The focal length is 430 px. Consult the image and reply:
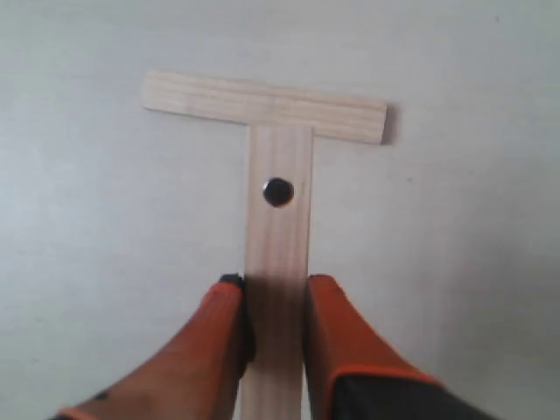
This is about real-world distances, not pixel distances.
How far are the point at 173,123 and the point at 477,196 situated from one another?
0.447 ft

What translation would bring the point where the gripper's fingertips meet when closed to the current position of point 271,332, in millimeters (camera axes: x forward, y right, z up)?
(-29, -1, 2)

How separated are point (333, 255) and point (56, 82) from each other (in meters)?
0.149

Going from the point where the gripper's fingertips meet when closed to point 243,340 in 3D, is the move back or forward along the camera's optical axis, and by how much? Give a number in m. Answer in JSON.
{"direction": "back", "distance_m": 0.038}

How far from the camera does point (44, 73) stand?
0.200 metres

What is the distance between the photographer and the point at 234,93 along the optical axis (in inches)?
7.35

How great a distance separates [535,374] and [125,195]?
193mm

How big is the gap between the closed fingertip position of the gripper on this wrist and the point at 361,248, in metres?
0.078

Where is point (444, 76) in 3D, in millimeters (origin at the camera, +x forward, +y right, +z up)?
(186, 71, 49)

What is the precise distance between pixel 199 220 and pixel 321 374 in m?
0.131

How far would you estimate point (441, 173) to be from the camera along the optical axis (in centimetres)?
18.6

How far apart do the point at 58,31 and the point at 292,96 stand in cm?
11.3

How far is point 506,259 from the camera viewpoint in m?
0.184

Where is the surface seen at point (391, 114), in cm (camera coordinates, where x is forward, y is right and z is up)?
(18.8, 4.9, 3.4)

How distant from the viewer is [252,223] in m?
0.104

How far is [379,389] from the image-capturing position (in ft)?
0.197

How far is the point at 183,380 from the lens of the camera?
0.221 feet

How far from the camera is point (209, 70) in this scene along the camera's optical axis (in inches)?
7.63

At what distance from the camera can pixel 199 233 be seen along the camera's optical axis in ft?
0.636

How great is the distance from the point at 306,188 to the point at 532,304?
13.6 cm

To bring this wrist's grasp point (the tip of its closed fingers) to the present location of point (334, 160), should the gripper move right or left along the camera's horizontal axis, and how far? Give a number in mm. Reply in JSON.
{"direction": "right", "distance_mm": 25}

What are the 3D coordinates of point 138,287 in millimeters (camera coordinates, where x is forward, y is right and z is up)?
(196, -63, -43)
